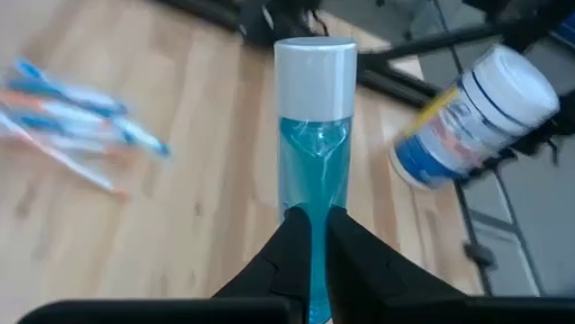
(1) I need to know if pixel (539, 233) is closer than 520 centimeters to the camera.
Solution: yes
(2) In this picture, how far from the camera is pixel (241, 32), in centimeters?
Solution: The camera is 57.8 centimeters from pixel (241, 32).
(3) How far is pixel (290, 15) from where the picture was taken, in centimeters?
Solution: I'd say 57.4 centimeters.
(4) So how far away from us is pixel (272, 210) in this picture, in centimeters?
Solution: Close to 44.2 centimeters.
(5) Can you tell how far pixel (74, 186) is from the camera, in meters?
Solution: I'd estimate 0.356 meters.
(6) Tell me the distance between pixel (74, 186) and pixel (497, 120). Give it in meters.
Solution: That's roughly 0.490 meters.
